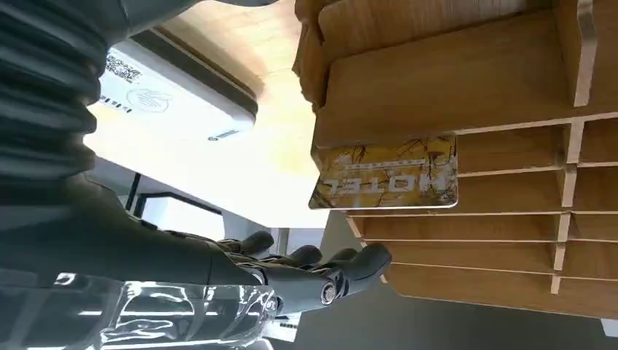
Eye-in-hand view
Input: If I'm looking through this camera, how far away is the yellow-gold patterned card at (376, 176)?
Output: The depth is 4.8 in.
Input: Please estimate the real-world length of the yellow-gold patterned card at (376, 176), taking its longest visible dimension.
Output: 2.1 in or so.
